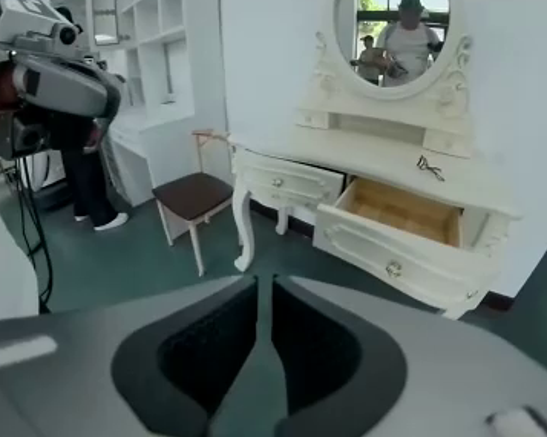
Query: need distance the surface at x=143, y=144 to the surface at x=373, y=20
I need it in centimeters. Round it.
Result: 126 centimeters.
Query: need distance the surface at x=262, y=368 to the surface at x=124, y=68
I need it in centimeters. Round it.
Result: 244 centimeters.
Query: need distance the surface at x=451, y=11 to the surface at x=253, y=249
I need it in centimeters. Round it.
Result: 138 centimeters.
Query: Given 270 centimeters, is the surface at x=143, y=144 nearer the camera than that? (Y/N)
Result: Y.
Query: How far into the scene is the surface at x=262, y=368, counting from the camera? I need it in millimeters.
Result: 923 millimeters.
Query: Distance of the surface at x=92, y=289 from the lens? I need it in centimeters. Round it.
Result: 115 centimeters.
